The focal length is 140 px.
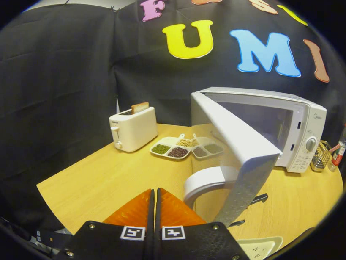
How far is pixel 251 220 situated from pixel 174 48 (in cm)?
88.9

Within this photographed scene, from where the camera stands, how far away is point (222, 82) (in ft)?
2.101

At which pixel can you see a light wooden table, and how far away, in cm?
(103,181), 36.4 cm

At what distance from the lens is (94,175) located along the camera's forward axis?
390mm

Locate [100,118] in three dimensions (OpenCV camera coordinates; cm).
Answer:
(-46.8, -8.5, 81.4)

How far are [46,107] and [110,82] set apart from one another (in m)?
0.467

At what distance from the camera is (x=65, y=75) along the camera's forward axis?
546mm

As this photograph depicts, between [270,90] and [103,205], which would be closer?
[103,205]

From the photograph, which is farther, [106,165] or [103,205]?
[106,165]

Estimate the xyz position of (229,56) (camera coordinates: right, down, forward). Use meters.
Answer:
(0.294, -0.426, 0.565)

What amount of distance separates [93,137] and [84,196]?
57.8 cm

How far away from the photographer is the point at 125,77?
84.1 cm

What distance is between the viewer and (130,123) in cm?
46.9

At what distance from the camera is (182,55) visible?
2.174ft

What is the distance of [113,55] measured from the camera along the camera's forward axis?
77.5 centimetres

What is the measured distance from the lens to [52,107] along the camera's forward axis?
0.519m

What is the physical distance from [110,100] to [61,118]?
36.4cm
